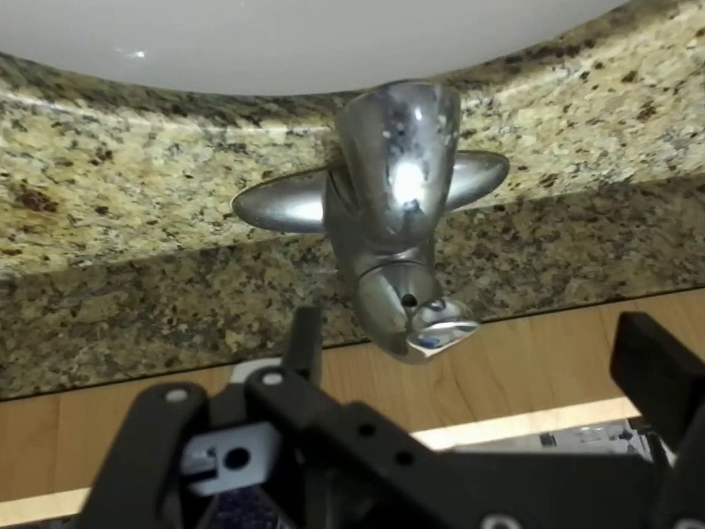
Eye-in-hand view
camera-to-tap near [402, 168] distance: 17.5 cm
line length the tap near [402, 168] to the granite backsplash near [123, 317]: 24.0 cm
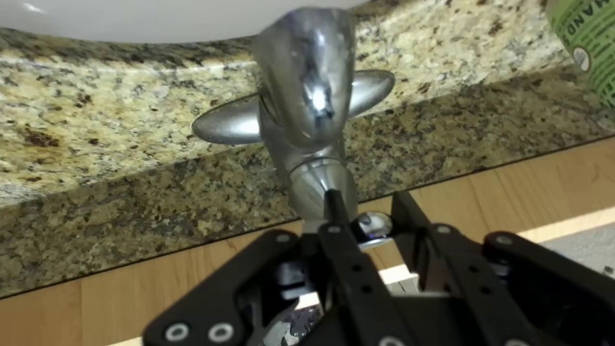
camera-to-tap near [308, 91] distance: 14.0 cm
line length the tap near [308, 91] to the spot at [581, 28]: 18.4 cm
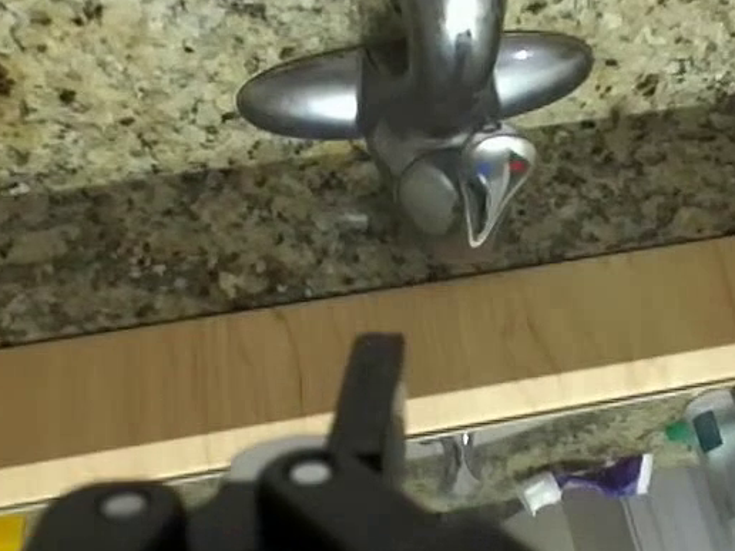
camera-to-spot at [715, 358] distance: 44.6 cm
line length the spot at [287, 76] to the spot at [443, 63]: 11.6 cm
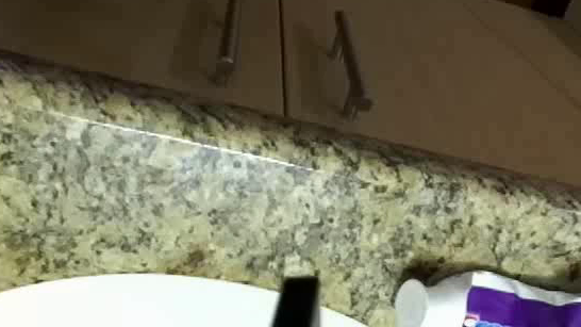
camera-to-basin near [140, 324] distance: 47.2 cm
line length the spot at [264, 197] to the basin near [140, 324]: 11.2 cm
